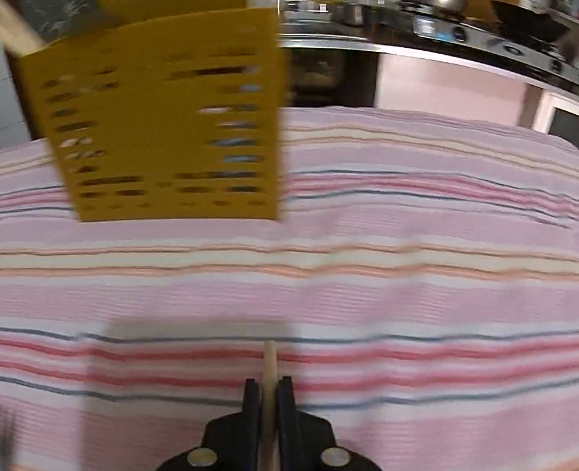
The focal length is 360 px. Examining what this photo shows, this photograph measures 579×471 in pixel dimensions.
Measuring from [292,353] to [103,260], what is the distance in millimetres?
129

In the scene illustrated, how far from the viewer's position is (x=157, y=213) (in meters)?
0.229

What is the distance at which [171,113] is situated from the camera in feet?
0.606

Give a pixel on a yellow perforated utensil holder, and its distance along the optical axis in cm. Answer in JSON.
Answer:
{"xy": [166, 116], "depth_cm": 18.5}

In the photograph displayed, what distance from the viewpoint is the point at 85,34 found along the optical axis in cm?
14.8

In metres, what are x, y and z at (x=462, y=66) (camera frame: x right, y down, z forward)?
(0.513, -0.521, 0.897)

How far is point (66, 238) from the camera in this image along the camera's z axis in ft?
0.706

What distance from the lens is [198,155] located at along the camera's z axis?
0.203m

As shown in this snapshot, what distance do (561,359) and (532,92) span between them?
118.1 cm

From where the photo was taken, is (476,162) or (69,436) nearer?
(69,436)

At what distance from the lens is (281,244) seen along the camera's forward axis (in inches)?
8.17

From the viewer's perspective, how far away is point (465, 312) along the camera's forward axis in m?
0.167

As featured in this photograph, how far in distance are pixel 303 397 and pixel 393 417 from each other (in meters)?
0.038

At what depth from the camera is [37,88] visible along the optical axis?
0.164 meters

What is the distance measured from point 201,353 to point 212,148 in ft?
0.375

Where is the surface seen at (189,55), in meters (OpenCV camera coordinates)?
(-0.049, -0.094, 0.163)

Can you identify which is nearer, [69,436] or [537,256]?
[69,436]

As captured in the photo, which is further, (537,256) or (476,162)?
(476,162)
